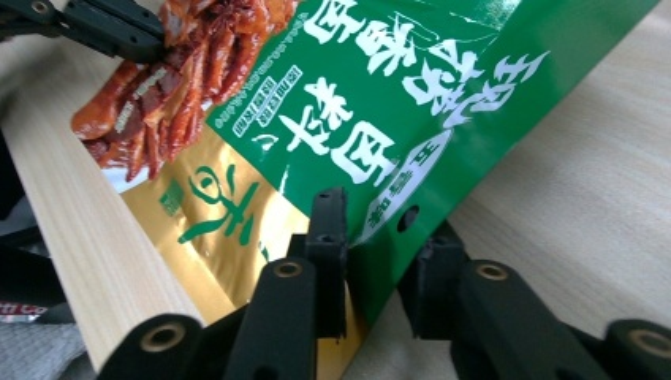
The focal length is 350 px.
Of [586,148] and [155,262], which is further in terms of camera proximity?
[155,262]

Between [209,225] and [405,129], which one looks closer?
[405,129]

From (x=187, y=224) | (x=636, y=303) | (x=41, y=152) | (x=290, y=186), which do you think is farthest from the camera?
(x=41, y=152)

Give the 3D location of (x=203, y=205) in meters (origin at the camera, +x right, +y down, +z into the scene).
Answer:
(-0.056, 0.007, 0.147)

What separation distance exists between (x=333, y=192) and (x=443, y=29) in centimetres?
7.5

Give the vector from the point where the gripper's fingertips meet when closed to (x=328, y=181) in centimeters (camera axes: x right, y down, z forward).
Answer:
(-1.1, -1.0, 1.1)

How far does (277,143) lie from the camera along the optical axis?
0.447ft

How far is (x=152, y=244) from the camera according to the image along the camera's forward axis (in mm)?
159

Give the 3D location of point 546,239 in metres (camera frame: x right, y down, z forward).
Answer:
(0.063, 0.015, 0.101)

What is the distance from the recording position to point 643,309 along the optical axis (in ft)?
0.291

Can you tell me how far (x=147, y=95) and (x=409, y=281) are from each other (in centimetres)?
16.7

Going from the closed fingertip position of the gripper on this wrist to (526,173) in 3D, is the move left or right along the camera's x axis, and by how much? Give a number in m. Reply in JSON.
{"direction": "right", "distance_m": 0.051}

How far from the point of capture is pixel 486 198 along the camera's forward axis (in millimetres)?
110

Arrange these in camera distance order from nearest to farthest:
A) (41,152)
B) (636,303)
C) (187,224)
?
(636,303) < (187,224) < (41,152)

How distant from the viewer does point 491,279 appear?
0.065 meters

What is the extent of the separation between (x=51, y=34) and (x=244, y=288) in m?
0.155

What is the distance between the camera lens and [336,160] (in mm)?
124

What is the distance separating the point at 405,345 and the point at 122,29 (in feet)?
0.626

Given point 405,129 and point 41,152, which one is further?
point 41,152

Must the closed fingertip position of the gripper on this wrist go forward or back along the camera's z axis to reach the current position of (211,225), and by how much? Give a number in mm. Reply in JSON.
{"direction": "forward", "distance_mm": 31}

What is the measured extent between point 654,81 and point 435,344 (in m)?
0.102

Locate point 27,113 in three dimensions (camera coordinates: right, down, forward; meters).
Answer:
(-0.222, -0.055, 0.247)

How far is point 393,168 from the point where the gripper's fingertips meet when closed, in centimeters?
1.7

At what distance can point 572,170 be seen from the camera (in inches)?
4.07

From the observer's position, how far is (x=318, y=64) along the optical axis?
0.446ft

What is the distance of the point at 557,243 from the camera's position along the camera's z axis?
0.100 m

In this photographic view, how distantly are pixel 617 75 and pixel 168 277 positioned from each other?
18.3 centimetres
